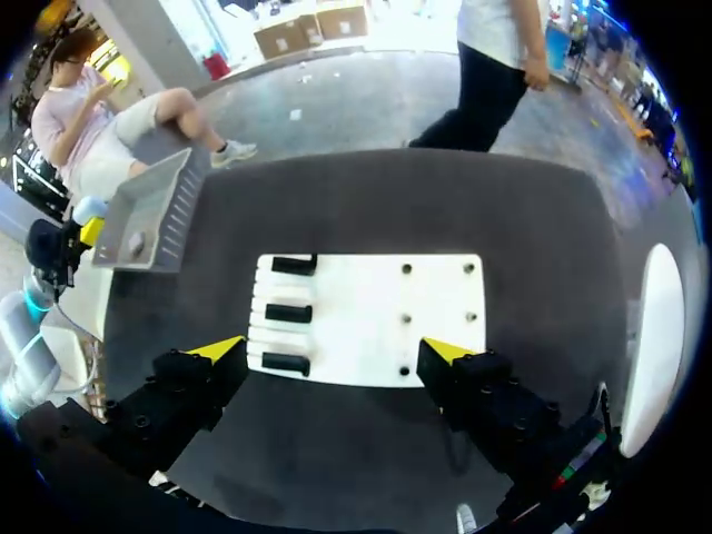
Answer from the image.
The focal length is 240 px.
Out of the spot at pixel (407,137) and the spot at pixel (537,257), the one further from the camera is the spot at pixel (407,137).
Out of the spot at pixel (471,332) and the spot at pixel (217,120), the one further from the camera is the spot at pixel (217,120).
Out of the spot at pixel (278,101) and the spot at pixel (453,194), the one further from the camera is the spot at pixel (278,101).
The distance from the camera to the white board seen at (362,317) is 27 cm.
